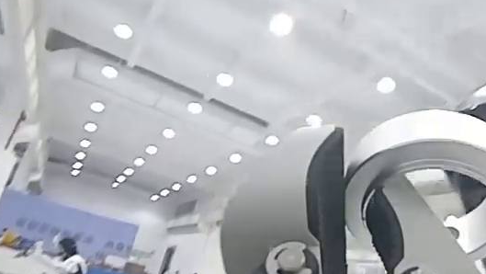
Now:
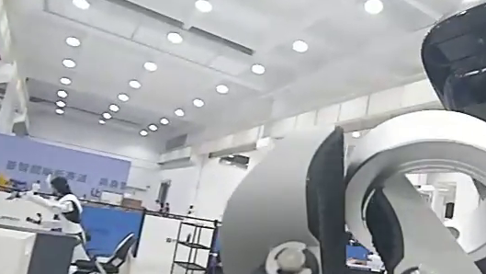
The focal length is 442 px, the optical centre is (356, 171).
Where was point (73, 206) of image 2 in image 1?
[77, 267]
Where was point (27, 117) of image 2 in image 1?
[42, 176]
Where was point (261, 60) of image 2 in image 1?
[275, 132]
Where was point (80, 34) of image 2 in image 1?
[105, 100]
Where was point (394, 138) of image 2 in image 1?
moved
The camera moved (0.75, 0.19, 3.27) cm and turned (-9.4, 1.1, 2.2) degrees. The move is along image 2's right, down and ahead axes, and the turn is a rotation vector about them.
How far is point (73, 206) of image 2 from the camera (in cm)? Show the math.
In image 1: (77, 267)
Lens distortion: too large to triangulate
Depth by eye ≈ 426.0 cm
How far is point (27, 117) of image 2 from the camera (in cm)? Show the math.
In image 1: (42, 176)
Lens distortion: too large to triangulate
Depth by eye ≈ 722.8 cm
